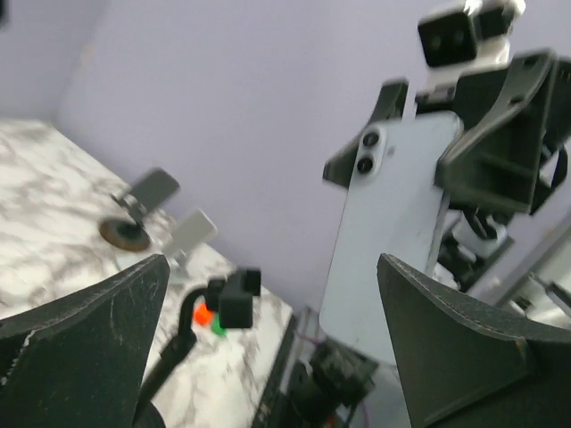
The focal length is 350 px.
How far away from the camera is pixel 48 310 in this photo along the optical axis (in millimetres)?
87

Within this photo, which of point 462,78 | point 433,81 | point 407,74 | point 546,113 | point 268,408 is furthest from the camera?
point 407,74

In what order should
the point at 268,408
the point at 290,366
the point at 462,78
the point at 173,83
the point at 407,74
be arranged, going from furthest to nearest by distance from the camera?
the point at 173,83, the point at 407,74, the point at 290,366, the point at 268,408, the point at 462,78

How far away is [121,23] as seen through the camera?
0.767 meters

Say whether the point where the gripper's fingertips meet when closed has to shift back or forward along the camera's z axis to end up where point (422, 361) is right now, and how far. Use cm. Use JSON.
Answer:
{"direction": "back", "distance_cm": 4.8}

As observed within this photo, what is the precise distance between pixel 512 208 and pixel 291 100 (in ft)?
1.976

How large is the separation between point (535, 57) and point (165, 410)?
1.523 feet

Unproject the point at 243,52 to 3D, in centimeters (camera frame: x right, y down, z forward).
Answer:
(-9.6, -35.2, 73.5)

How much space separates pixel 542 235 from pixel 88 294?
81.4cm

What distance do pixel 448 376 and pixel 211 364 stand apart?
0.467 m

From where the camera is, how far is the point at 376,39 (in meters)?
0.688

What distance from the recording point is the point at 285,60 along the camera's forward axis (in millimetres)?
724

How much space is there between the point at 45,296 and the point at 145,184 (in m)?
0.249

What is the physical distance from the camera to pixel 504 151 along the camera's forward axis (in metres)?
0.211

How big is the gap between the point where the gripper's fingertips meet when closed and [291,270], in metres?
0.665

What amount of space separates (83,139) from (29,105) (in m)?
0.121

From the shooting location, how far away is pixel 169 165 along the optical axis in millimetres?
809

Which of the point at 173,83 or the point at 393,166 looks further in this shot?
the point at 173,83

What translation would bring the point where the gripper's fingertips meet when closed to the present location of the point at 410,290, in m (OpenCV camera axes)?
(0.045, 0.004, -0.039)

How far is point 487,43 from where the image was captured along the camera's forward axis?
258 millimetres

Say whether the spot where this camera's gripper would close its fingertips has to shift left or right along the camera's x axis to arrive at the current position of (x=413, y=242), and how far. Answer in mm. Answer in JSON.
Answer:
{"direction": "right", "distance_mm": 76}

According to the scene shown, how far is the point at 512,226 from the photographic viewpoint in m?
0.693

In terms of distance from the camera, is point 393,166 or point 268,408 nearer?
point 393,166

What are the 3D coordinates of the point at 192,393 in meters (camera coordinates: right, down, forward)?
(-0.120, 0.218, 0.433)

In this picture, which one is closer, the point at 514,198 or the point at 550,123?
the point at 514,198

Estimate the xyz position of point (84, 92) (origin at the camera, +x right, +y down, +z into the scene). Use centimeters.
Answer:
(-48.0, -29.7, 81.3)

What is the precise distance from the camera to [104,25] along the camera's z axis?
0.774m
